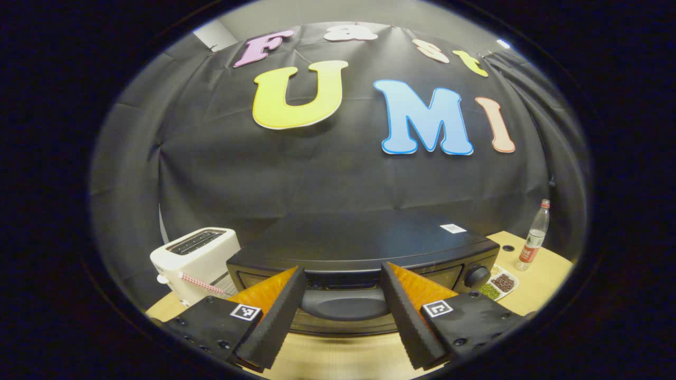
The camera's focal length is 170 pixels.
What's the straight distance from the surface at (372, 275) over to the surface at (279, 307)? The vector from the surface at (372, 275) to the surface at (279, 307) has a length of 9.7 centimeters.
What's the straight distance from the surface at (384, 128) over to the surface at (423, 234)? The vector from the surface at (384, 128) to the surface at (423, 234) has a length of 38.0 centimeters.
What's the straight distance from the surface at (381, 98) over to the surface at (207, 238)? The vector from the surface at (381, 98) to the surface at (207, 238) has a length of 65.9 centimeters.
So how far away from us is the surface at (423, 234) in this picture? The depth of the surface at (423, 234) is 21.7 centimeters.
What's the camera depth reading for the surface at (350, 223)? The distance from the camera to the surface at (350, 223) is 30.4 centimeters.
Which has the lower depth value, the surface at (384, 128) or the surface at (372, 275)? Of the surface at (384, 128) and the surface at (372, 275), the one in front from the camera's view is the surface at (372, 275).
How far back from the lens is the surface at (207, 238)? Seen from the camera, the surface at (207, 238) lies at a depth of 27.7 centimeters.
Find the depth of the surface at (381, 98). The distance between the camera and the surface at (381, 98) comes out to 45.9 centimeters.
